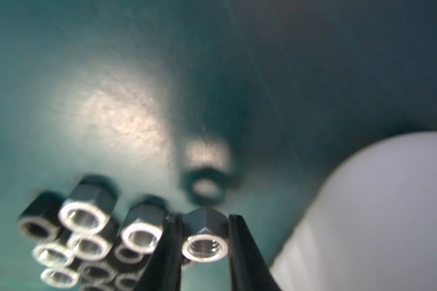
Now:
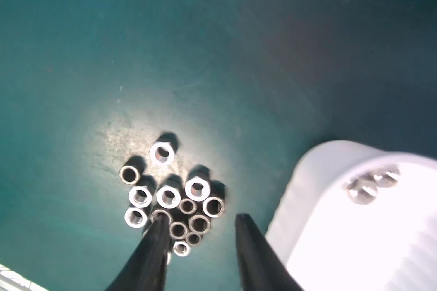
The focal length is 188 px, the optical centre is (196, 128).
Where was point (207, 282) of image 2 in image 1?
out of view
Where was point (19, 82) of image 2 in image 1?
out of view
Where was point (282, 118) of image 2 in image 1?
[303, 84]
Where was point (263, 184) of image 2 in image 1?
[262, 204]
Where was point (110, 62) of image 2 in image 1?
out of view
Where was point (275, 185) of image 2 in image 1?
[284, 203]
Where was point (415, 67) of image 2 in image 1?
out of view
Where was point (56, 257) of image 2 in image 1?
out of view
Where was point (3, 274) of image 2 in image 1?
out of view
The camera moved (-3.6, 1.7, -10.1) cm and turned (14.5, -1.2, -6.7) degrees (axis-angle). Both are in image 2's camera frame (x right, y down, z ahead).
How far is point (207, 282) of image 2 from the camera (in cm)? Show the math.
Match in image 1: out of view, so can't triangulate
Depth ≈ 22.5 cm
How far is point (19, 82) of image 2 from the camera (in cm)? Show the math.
Match in image 1: out of view, so can't triangulate
Depth ≈ 18.8 cm
